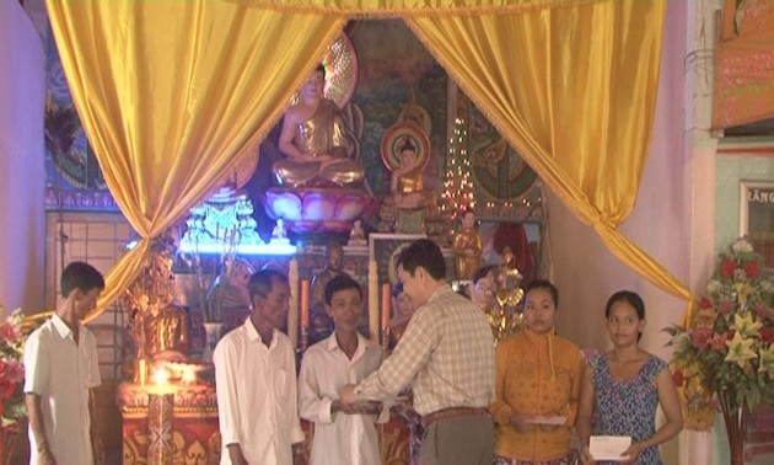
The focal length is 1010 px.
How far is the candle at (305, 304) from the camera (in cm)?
573.0
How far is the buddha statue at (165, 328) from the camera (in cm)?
560.5
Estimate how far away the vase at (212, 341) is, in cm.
573.8
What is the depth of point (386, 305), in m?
5.707
